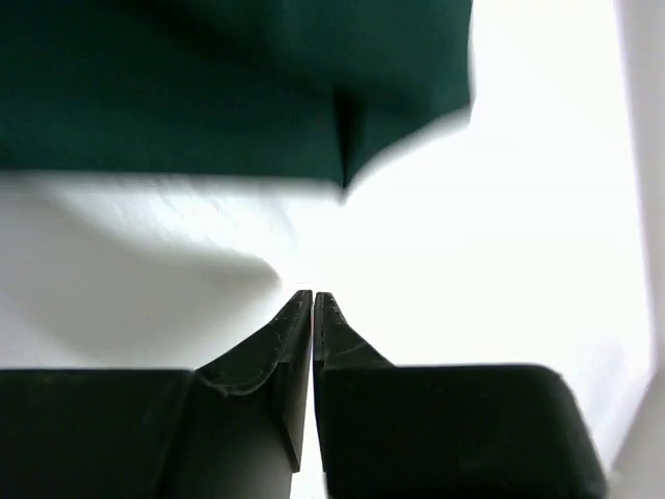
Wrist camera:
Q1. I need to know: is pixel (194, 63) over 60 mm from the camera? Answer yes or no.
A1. yes

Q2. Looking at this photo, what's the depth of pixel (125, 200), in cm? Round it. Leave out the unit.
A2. 12

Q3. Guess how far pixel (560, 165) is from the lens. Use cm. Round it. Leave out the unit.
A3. 28

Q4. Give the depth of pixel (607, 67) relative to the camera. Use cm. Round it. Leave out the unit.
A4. 29

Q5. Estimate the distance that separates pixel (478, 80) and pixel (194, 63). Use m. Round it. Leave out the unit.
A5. 0.15

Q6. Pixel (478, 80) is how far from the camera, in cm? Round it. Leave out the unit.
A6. 20

